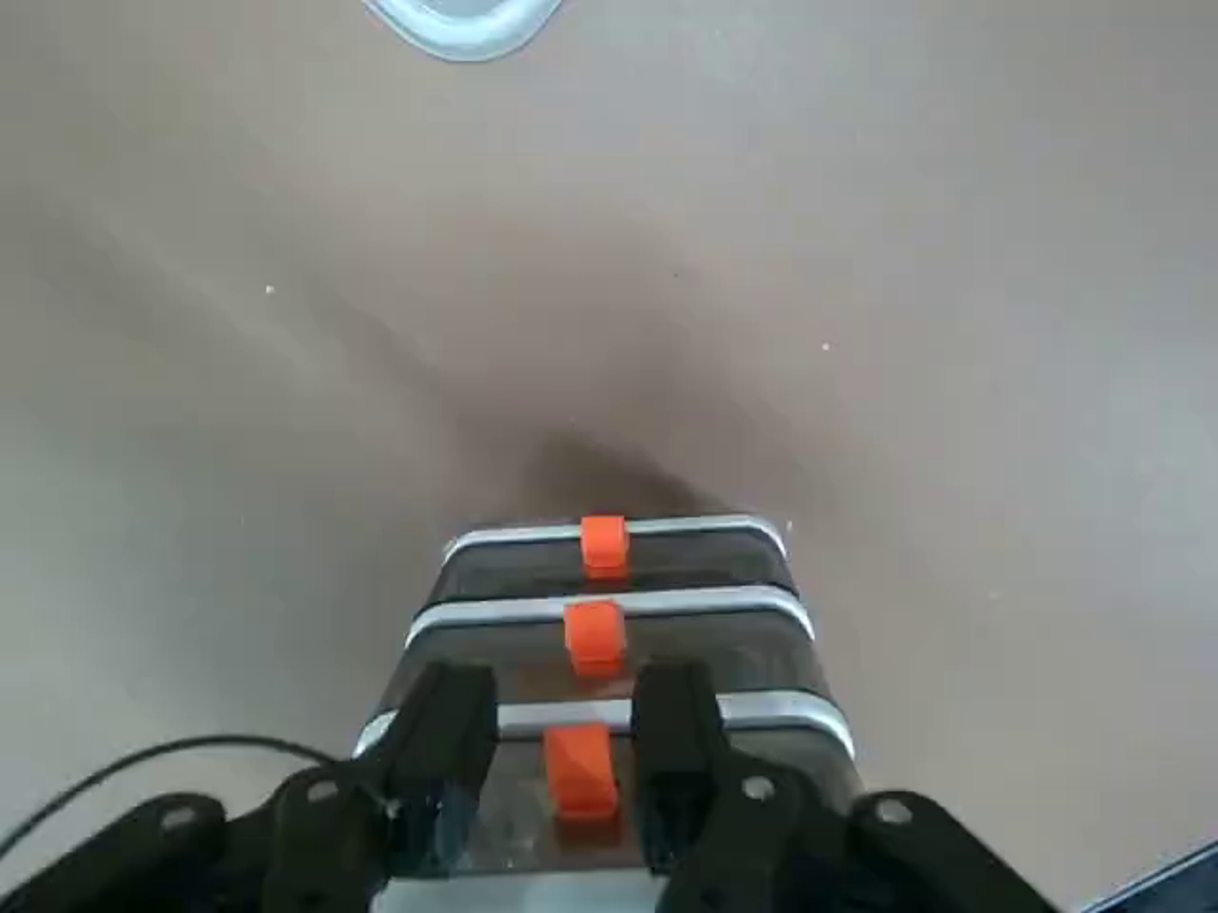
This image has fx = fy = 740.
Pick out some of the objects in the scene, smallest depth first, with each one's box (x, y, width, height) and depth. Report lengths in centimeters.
1. clear plastic container: [356, 690, 504, 194], 15.8 cm
2. clear plastic container: [377, 586, 453, 127], 21.6 cm

